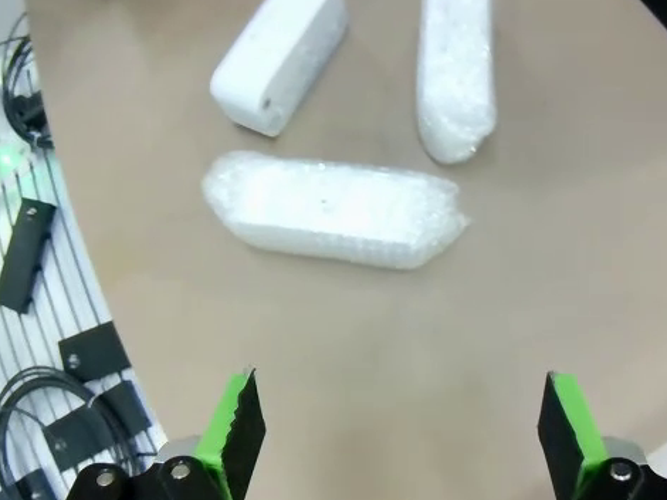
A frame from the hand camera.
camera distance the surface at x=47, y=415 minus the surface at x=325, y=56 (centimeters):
12
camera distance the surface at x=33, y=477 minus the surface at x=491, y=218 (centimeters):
14
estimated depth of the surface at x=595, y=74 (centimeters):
41
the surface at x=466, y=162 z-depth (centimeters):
41
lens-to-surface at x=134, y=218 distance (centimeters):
44
